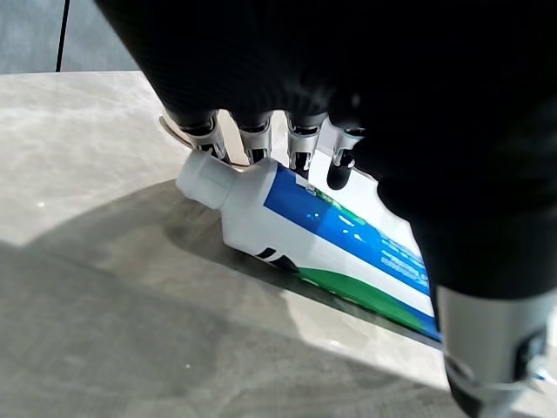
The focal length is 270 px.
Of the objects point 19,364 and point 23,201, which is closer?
point 19,364

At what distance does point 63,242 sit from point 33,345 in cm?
4.2

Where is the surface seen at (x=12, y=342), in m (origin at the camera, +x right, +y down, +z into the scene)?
(-0.082, 0.035, 0.082)

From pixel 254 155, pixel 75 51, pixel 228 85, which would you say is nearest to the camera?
pixel 228 85

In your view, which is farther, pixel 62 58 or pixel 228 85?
pixel 62 58

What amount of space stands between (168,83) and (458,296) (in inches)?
3.49

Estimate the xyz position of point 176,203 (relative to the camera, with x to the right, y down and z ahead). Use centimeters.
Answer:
(-5.9, -1.2, 14.8)

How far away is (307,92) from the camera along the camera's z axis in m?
0.07

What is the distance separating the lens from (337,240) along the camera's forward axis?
0.15m

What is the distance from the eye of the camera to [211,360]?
121mm

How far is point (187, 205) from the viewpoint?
0.493 ft

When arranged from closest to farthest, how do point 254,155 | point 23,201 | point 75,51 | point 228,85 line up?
point 228,85 < point 23,201 < point 254,155 < point 75,51

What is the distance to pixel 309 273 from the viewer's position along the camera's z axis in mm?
146

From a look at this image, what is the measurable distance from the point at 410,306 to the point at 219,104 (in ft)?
0.50

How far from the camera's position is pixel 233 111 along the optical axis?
88mm

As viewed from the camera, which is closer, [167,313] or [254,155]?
[167,313]

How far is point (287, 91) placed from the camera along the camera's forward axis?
7.3 centimetres

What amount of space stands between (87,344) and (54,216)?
59mm

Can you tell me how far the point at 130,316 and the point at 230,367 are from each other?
0.158 ft

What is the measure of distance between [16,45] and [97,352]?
627mm

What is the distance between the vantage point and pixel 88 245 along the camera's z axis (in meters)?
0.12

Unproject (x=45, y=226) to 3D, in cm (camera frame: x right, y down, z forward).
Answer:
(-9.7, 0.0, 11.1)

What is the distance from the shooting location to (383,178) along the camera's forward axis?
6.3 centimetres
